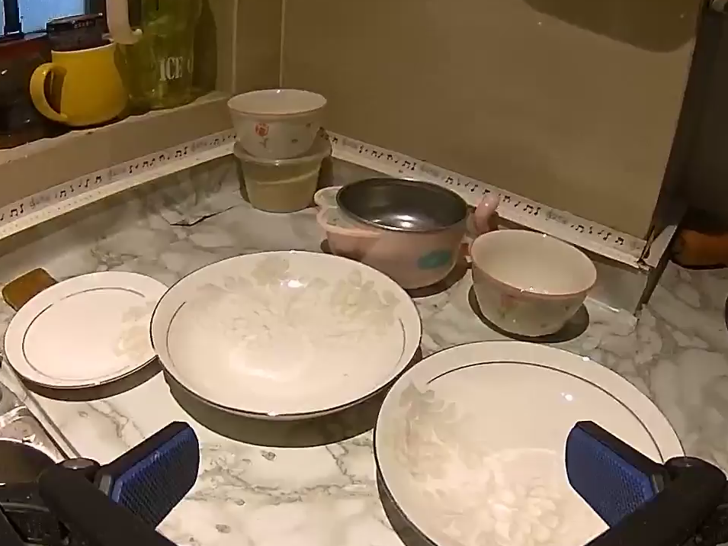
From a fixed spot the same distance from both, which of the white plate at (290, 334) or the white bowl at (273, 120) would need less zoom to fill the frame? The white plate.
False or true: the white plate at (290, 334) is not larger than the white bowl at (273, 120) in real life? False.
